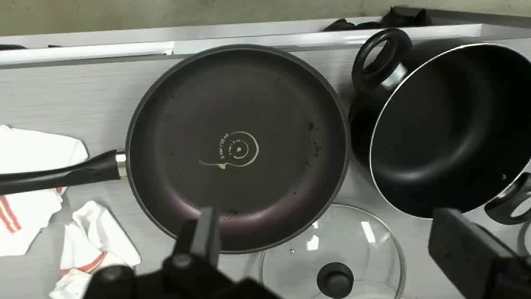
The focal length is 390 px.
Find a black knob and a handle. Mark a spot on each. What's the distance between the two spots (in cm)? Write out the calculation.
Black knob: pixel (335, 276), depth ≈ 62.6 cm
Handle: pixel (101, 168), depth ≈ 52.2 cm
Difference across the image ≈ 38.0 cm
Depth difference = 62.6 - 52.2 = 10.4 cm
Total distance = √(difference across the image² + depth difference²) = √(38.0² + 10.4²) = 39.4 cm
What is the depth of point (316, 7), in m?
1.358
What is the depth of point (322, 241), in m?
0.675
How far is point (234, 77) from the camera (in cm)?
53.6
